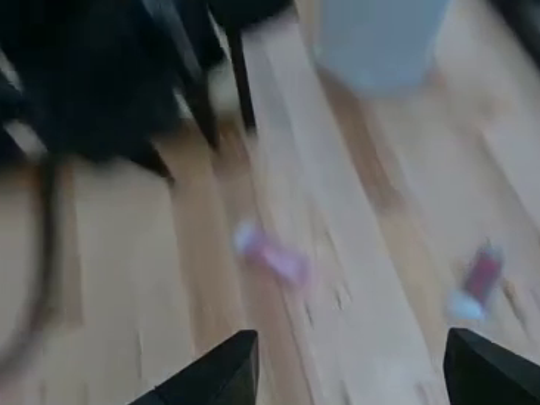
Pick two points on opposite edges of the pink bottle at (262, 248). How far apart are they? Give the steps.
Actual size ~ 8.0 cm
Opposite edges: (234, 230), (307, 278)
Size in pixels = sqrt((307 - 234)**2 + (278 - 230)**2) = 87 px
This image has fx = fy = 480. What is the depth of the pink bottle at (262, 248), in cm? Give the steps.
Depth = focal length * actual size / size in pixels = 480 * 8.0 / 87 = 44.1 cm
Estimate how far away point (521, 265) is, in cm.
40.1
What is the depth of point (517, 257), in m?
0.41
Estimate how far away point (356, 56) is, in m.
0.46
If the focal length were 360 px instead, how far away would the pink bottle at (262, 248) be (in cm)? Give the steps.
Depth = focal length * actual size / size in pixels = 360 * 8.0 / 87 = 33.1 cm
